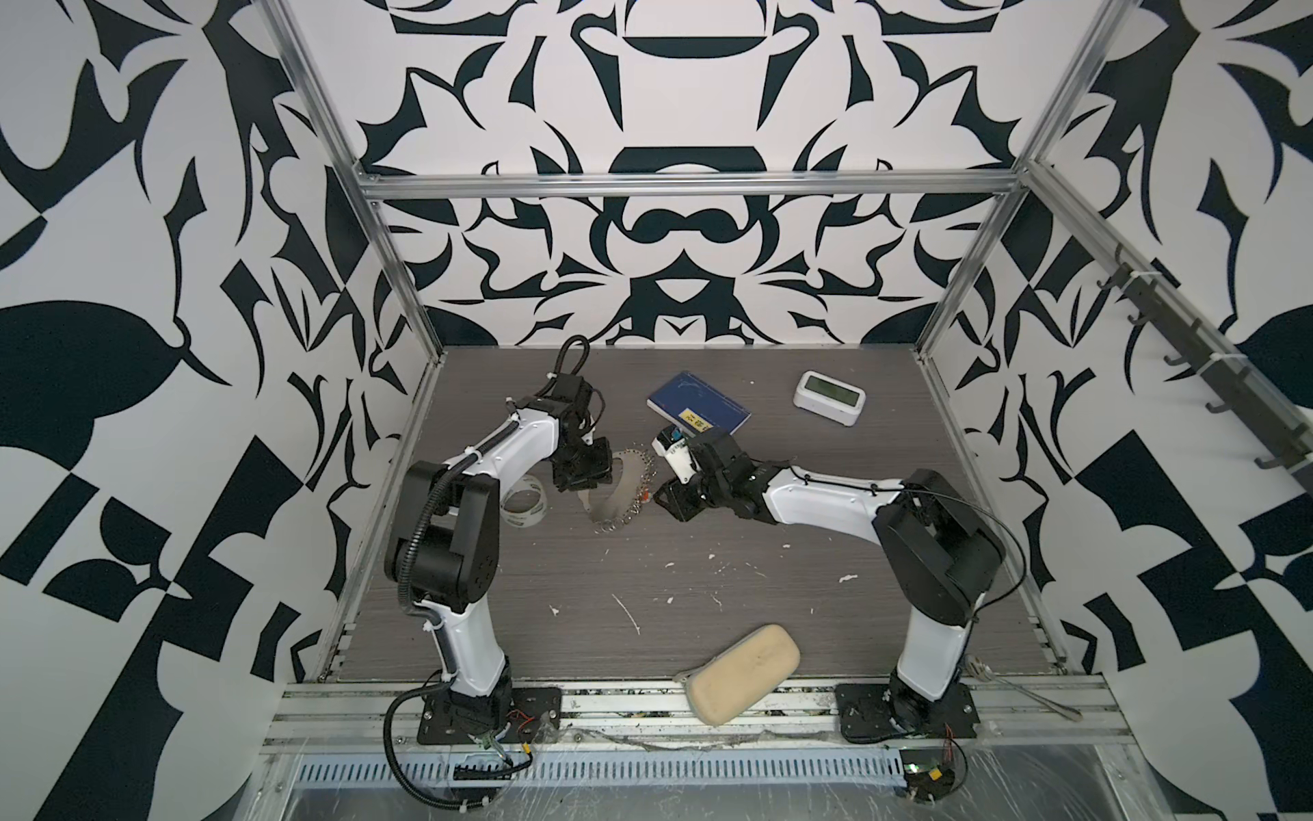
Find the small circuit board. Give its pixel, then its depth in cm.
(928, 774), 71.9 cm
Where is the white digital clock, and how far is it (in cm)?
(842, 402), 107.2 cm
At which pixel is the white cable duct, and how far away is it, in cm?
(785, 765), 71.9 cm
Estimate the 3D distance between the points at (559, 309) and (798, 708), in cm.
89.6
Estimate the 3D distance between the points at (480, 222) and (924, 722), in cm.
109.1
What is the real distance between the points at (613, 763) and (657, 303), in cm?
85.8
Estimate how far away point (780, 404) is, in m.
1.12
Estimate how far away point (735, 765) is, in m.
0.72
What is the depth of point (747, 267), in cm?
111.3
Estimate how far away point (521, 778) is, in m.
0.71
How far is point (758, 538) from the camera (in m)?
0.94
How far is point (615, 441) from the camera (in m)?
0.87
